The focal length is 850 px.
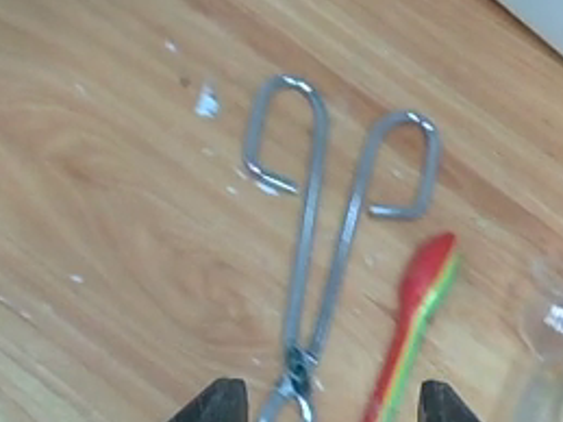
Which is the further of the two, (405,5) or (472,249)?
(405,5)

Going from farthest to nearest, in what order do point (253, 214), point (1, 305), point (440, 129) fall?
point (440, 129)
point (253, 214)
point (1, 305)

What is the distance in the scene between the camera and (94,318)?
12.10 inches

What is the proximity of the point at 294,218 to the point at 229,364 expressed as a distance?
0.063 m

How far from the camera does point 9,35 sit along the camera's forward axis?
344 mm

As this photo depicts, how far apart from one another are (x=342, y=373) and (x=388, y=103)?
116mm

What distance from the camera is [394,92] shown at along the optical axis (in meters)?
0.359

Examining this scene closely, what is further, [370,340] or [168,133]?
[168,133]

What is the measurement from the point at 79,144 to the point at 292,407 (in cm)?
12.7

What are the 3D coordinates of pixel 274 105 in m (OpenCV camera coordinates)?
(-0.002, -0.042, 0.349)

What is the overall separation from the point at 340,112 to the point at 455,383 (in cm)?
12.0

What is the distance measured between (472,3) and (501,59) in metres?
0.030

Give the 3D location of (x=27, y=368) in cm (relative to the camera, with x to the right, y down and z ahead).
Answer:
(-8.7, 5.5, 29.8)

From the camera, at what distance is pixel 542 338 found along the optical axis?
323 mm

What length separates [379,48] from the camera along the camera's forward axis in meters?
0.366

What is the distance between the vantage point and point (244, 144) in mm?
339

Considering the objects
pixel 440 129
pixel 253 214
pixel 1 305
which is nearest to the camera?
pixel 1 305

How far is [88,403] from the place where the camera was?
296 mm

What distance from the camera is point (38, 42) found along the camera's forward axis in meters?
0.345

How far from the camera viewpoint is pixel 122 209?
1.063ft

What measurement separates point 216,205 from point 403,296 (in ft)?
0.261

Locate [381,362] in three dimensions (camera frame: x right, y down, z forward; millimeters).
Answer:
(38, 57, 314)

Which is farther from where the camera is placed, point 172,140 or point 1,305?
point 172,140
